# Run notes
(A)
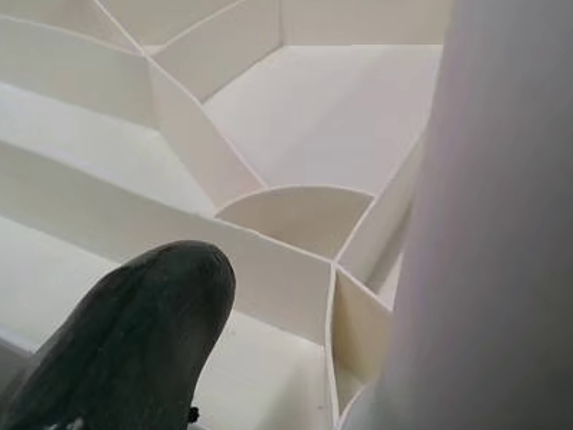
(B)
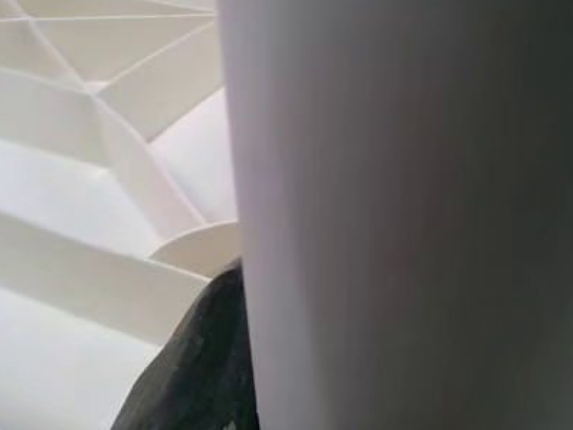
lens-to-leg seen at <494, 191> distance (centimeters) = 4.5
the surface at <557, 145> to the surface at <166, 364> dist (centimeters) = 4.7
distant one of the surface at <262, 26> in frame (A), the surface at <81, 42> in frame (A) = surface at <262, 26> in frame (A)
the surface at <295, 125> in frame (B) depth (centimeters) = 4.9
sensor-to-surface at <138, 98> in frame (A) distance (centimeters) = 20.9
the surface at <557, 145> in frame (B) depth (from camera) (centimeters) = 4.2
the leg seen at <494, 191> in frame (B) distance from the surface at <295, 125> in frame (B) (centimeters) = 1.7
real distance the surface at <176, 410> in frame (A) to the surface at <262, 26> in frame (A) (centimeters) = 23.1
